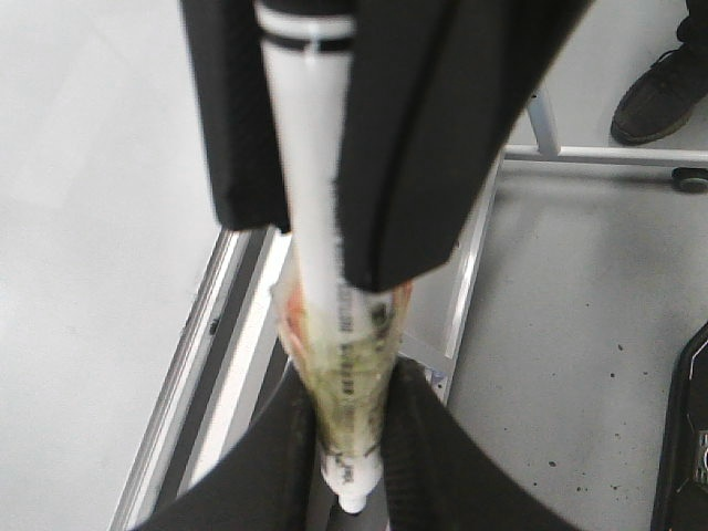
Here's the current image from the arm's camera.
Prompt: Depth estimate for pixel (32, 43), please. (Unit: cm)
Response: 20.4 cm

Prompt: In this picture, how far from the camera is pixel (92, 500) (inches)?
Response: 9.7 in

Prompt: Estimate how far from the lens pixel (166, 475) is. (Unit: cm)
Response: 28.0 cm

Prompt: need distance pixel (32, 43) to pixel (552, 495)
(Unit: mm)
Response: 937 mm

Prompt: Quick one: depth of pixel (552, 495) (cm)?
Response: 88.2 cm

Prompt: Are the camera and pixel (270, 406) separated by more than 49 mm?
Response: yes

